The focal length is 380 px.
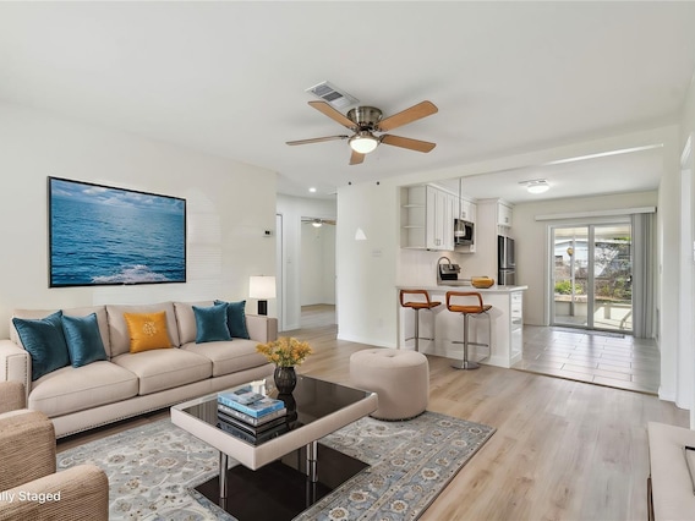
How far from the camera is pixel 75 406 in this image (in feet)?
8.54

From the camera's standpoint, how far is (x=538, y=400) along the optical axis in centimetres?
360

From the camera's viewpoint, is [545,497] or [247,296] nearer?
[545,497]

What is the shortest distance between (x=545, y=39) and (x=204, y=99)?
97.9 inches

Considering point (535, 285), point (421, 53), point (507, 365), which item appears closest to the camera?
point (421, 53)

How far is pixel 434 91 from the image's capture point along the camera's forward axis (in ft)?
9.63

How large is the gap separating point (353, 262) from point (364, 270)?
0.27 metres

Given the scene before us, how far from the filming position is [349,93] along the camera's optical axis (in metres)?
2.96

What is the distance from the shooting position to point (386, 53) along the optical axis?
243 centimetres

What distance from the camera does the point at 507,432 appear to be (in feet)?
9.55

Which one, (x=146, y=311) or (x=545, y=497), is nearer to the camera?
(x=545, y=497)

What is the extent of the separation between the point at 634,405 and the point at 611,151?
2504 mm

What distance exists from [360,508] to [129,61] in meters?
3.08

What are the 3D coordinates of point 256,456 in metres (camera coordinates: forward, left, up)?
(1.74, 0.42, -0.91)

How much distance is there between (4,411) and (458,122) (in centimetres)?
394

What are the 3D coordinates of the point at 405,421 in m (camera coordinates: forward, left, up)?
(3.05, -0.47, -1.30)

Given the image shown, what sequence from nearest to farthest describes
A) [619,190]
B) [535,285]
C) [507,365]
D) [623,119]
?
[623,119], [507,365], [619,190], [535,285]

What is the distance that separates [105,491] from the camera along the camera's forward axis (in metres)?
1.28

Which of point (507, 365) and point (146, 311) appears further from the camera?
point (507, 365)

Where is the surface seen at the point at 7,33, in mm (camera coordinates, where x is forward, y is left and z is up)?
(2212, 2027, 1354)

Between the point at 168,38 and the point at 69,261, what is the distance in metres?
2.32

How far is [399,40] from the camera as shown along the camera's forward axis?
7.55ft

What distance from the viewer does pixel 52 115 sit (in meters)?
3.34
